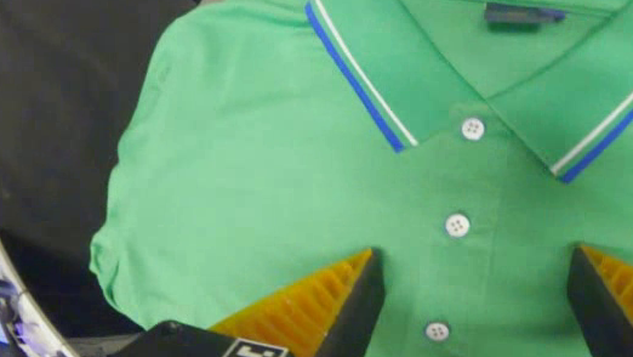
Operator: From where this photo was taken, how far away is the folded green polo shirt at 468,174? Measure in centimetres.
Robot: The folded green polo shirt at 468,174 sits about 13.3 centimetres away.
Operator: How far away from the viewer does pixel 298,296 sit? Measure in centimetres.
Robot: Estimated at 12.3 centimetres.
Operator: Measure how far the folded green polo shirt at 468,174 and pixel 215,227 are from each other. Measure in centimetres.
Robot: 11.2 centimetres
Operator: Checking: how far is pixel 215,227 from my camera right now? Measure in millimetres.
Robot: Looks like 171 millimetres.
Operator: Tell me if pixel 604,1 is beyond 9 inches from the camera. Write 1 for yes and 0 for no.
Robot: 0
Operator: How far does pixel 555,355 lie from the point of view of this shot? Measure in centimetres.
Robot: Its depth is about 11.1 centimetres.
